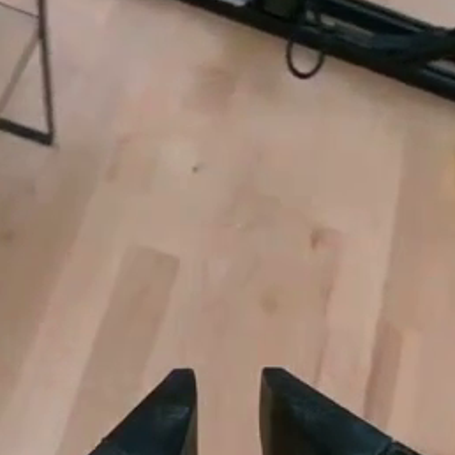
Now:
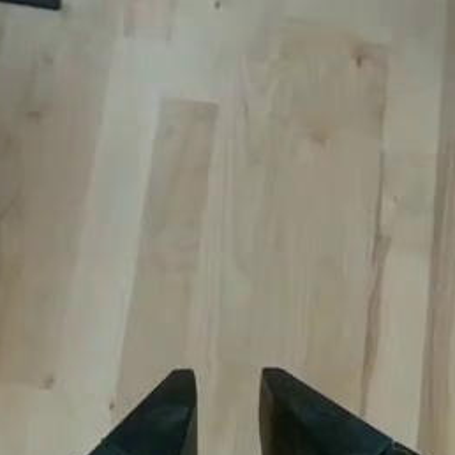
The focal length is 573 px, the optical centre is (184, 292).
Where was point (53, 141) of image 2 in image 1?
[19, 265]
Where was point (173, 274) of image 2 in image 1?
[110, 414]
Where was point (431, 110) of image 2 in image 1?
[372, 297]
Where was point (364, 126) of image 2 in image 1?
[311, 301]
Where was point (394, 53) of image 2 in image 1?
[345, 241]
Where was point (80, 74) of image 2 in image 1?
[57, 207]
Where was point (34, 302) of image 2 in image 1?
out of view
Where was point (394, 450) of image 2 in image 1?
on the gripper
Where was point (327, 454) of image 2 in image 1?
on the gripper
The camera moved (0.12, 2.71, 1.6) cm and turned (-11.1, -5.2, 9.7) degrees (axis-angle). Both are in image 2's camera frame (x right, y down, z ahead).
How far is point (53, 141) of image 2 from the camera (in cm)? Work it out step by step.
Match in image 1: (19, 265)
Lens distortion: small
With the camera's turn undone = (19, 265) rotated by (11.1, 5.2, -9.7) degrees = (59, 178)
Parallax in y = 178 - 141 = 37 px
Pixels from centre = 178 - 292 = -114 px
Depth = (focal length × move down - pixels from centre × move ahead) / parallax = (573 × 2.71 - (-114) × 1.6) / 37 = (1552.83 - (-182.4)) / 37 = 1735.23 / 37 = 46.9 cm
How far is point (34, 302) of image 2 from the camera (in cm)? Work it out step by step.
Match in image 1: out of view, so can't triangulate
Depth by eye ≈ 44.4 cm
